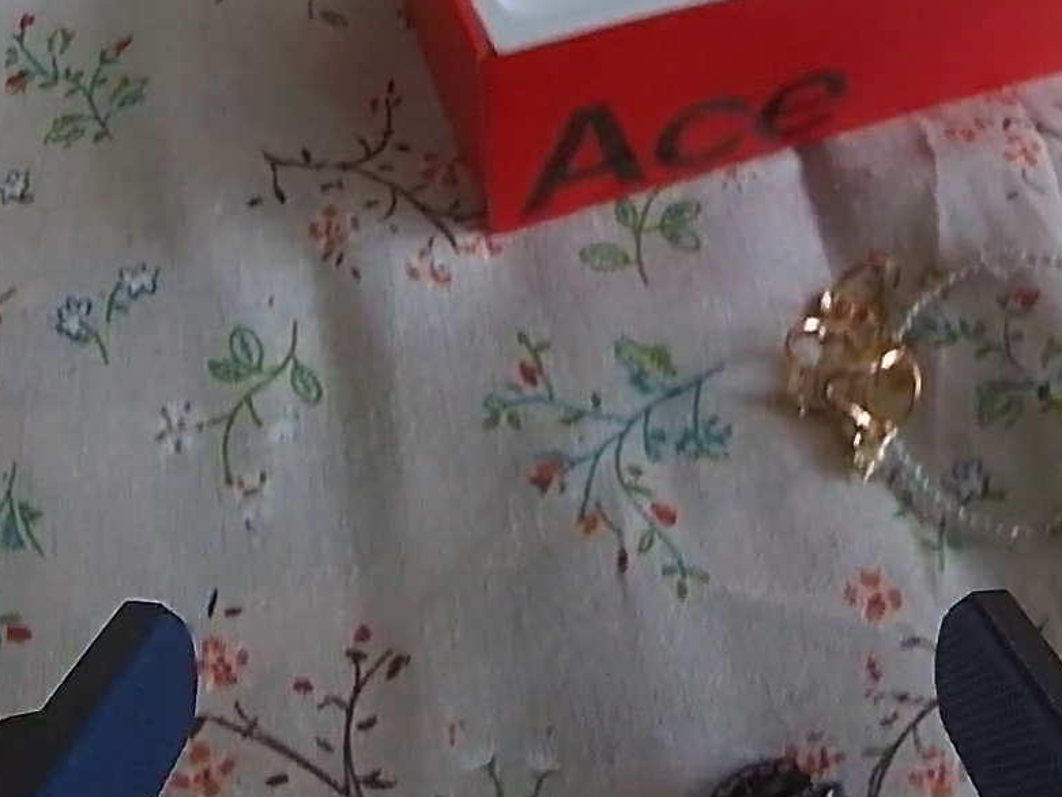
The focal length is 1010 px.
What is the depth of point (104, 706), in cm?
8.3
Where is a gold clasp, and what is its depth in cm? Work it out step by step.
Position in the image: (844, 365)
Edge pixels: (812, 302), (913, 408)
Size in the image = √((913 − 812)² + (408 − 302)²) = 146 px
Physical size ≈ 3.0 cm
Distance = focal length × physical size / size in the image = 1010 × 3.0 / 146 = 20.8 cm
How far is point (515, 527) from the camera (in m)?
0.177
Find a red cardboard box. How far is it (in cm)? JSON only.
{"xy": [587, 83], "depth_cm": 17.2}
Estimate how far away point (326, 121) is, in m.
0.216
